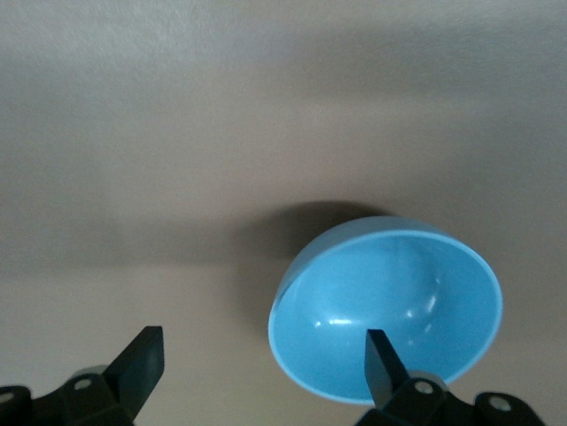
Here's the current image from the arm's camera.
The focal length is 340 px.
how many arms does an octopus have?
an octopus has eight arms.
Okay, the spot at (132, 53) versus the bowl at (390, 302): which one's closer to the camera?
The spot at (132, 53)
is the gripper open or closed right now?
it's open, with a wide gap between its two fingers.
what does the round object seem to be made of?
it looks like smooth, glossy plastic, though it could be a glazed material.
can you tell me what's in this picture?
a shiny light blue bowl sits on a plain greyish surface, with two black gripper fingers poking in at the bottom.
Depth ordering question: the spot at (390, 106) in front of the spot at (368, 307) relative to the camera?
Yes
